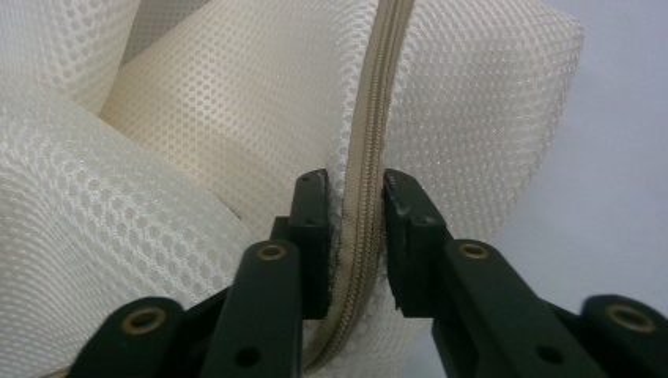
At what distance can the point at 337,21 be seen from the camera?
0.410ft

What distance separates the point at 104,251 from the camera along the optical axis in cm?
9.4

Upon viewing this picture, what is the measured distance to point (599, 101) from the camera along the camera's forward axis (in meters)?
0.183

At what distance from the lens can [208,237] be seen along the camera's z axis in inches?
3.65

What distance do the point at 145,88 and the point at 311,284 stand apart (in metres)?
0.154

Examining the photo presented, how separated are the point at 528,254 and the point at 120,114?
216 millimetres

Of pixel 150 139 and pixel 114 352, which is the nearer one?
pixel 114 352

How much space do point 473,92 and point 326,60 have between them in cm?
5.5

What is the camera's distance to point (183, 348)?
0.054 m

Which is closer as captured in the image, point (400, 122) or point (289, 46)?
point (400, 122)

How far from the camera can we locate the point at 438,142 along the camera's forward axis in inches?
4.73

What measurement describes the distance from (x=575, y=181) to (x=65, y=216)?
0.686 ft

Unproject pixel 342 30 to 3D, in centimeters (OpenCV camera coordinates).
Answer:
(0.3, -5.5, 11.8)

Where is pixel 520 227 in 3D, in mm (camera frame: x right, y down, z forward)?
(90, 19, 163)

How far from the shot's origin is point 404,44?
100 mm

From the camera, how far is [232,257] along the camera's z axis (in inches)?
3.60

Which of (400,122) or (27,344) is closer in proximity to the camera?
(400,122)

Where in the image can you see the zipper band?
(378,95)

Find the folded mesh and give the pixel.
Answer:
(196, 118)
